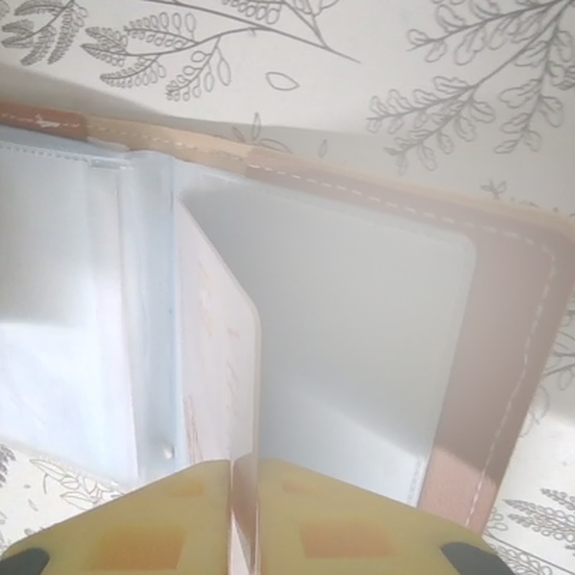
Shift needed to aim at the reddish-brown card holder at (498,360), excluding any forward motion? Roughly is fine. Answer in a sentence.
Slide 4 cm right and 2 cm up.
